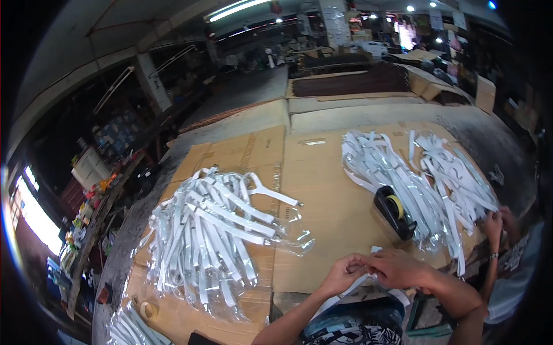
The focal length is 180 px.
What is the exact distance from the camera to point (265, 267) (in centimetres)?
50.5

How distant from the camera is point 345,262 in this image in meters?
0.329

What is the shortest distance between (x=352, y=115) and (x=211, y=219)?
98.6 centimetres

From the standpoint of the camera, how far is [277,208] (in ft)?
2.201

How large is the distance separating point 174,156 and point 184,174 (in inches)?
14.74

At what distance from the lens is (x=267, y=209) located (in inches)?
26.21

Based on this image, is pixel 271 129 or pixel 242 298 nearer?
pixel 242 298

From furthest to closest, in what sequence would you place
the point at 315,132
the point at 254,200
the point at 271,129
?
the point at 271,129, the point at 315,132, the point at 254,200

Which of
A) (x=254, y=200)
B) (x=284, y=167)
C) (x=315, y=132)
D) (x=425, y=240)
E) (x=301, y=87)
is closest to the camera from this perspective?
(x=425, y=240)

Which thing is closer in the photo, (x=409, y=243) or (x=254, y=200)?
(x=409, y=243)

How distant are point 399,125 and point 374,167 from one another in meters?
0.487

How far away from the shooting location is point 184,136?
60.46 inches

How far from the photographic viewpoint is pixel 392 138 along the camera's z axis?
2.518ft

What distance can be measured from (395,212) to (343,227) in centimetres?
18.3

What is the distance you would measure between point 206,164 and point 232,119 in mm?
588

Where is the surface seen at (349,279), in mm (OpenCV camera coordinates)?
(142, 214, 298)

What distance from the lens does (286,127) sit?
3.654 feet

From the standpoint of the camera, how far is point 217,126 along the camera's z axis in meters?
1.488

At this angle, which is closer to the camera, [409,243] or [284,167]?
[409,243]

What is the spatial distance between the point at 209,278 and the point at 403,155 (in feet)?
3.101

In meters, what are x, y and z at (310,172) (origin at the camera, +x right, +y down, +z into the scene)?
(0.132, -0.013, 0.764)

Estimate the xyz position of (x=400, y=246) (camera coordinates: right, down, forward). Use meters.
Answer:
(0.367, 0.218, 0.416)

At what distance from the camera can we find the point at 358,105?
3.713ft
